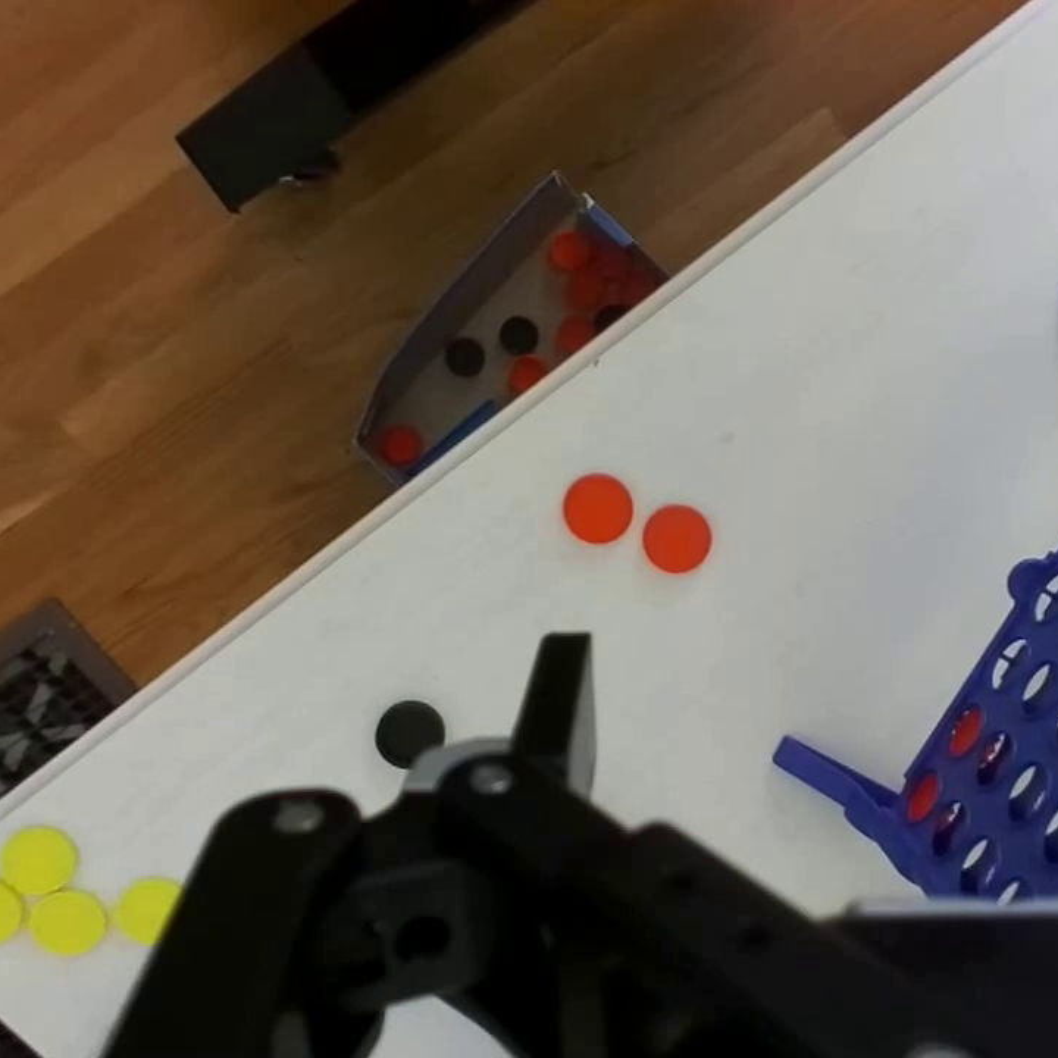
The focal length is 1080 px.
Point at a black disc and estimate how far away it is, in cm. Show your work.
Position in the image: (407, 725)
Edges: (378, 751), (436, 711)
Size in the image = √((436 − 378)² + (751 − 711)²) = 70 px
True size ≈ 3.3 cm
Distance from the camera = focal length × true size / size in the image = 1080 × 3.3 / 70 = 50.9 cm
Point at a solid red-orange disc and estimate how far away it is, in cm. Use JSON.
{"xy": [597, 504], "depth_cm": 49.4}
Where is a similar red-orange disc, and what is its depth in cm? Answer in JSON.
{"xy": [401, 443], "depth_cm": 87.9}
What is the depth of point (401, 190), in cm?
105.2
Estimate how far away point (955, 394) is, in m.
0.51
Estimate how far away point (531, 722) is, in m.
0.13
